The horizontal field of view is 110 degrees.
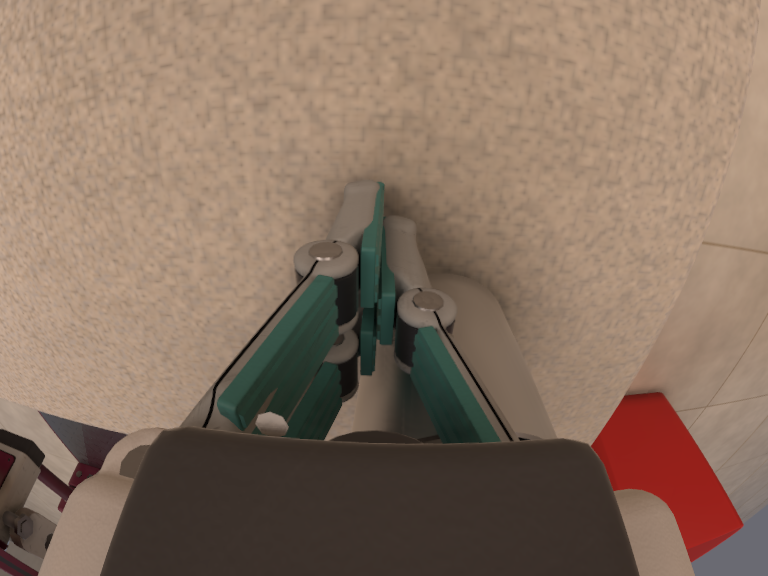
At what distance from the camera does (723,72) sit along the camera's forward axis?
103 millimetres

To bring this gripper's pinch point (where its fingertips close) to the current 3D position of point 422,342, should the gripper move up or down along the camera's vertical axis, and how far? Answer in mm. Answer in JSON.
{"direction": "down", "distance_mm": 22}

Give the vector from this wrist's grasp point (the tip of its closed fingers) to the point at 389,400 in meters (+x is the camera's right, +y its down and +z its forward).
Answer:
(0.003, 0.041, -0.022)

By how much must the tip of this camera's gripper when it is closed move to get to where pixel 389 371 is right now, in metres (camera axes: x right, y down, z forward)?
(0.003, 0.035, -0.011)

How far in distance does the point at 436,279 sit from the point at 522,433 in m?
0.075

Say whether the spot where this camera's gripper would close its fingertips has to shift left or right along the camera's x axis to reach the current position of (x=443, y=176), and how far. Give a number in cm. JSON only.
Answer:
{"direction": "right", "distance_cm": 2.3}

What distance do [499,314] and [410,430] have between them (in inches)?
2.68

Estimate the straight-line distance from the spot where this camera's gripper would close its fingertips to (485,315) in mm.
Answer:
42

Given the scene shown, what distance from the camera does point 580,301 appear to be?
16.8cm

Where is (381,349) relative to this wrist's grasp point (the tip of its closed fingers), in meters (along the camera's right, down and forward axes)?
(0.001, 0.030, 0.002)

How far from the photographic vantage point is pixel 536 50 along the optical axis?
10.9cm

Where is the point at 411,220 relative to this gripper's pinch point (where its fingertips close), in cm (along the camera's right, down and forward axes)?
(1.1, -1.4, 0.4)

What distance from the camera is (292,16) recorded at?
0.344 ft

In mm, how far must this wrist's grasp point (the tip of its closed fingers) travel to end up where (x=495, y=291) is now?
60

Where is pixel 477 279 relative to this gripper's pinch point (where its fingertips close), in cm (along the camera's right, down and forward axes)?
(4.0, 0.6, 3.0)

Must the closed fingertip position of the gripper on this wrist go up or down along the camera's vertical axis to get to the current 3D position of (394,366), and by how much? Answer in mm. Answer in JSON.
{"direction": "down", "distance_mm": 34}

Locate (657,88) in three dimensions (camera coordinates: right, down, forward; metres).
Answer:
(0.102, -0.075, 0.112)

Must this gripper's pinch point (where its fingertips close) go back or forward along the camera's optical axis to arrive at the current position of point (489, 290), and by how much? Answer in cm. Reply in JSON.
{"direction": "forward", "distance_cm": 3.3}

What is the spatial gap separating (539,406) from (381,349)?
55 mm

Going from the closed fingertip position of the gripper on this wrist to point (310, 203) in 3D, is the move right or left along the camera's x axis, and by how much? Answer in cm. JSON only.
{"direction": "left", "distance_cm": 2.6}
